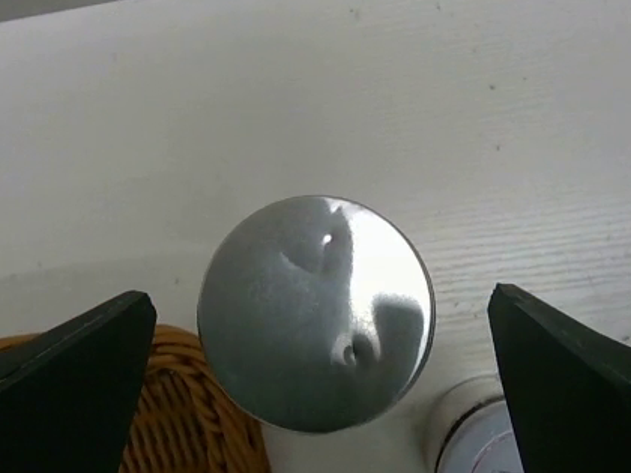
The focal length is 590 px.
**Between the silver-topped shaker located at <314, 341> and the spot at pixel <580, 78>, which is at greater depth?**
The spot at pixel <580, 78> is deeper.

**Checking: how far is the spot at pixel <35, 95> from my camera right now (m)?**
0.33 m.

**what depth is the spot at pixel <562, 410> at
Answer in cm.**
Around 10 cm.

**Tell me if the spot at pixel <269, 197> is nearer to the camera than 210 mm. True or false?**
False

